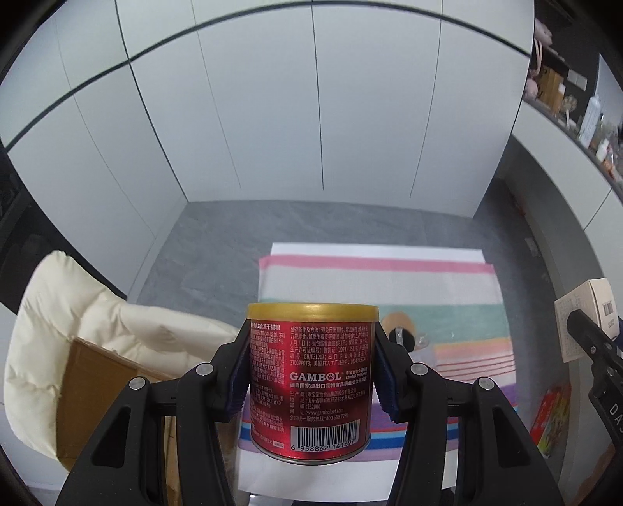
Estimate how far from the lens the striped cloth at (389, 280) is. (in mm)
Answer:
492 mm
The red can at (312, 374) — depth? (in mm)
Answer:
76 mm
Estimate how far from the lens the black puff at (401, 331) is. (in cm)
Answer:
36.5 cm
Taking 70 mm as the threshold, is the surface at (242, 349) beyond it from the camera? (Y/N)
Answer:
Y
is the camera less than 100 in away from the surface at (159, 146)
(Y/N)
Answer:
Y
